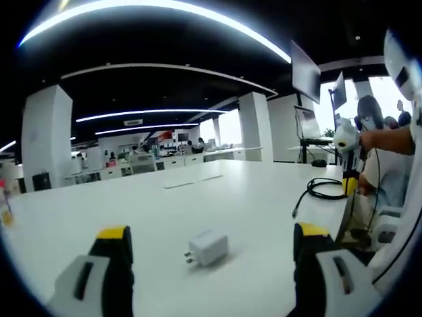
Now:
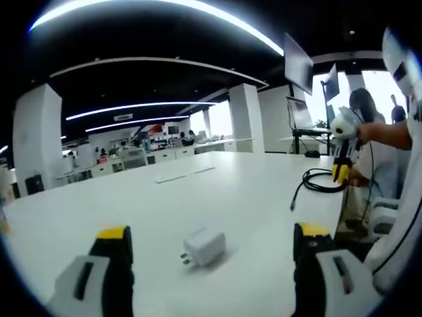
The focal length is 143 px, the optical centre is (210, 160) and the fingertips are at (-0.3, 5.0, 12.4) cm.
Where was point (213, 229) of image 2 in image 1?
[218, 231]
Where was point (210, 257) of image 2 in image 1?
[213, 258]
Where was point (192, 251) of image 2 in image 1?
[196, 251]
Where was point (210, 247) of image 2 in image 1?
[213, 247]
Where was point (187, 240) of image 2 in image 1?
[192, 241]
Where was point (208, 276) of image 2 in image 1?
[211, 275]
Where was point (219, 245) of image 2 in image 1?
[223, 247]
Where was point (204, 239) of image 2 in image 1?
[209, 240]
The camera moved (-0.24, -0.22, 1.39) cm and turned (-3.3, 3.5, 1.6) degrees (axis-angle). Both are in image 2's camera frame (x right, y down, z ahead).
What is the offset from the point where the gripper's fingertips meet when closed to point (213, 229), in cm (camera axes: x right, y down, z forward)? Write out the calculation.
Same point in image 1: (218, 231)
Lens distortion: small
Without the rotation = (218, 231) rotated by (3.3, -3.5, -1.6) degrees = (211, 221)
Shift in y = 221 − 229 = -8 px, too small to triangulate
Estimated depth ≈ 17.3 cm
Right of the camera ≈ 0.4 cm
Down from the camera ≈ 9.0 cm
Offset = (right, down, depth) − fingertips = (0.4, 9.0, 17.3) − (-0.3, 5.0, 12.4) = (0.7, 4.0, 4.9) cm
Is that point where the fingertips would close? no
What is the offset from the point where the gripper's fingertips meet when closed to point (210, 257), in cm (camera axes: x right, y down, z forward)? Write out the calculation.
Same point in image 1: (213, 258)
Lens distortion: too large to triangulate
Estimated depth ≈ 14.8 cm
Right of the camera ≈ -0.1 cm
Down from the camera ≈ 12.0 cm
Offset = (right, down, depth) − fingertips = (-0.1, 12.0, 14.8) − (-0.3, 5.0, 12.4) = (0.2, 7.0, 2.4) cm
Is that point where the fingertips would close? no
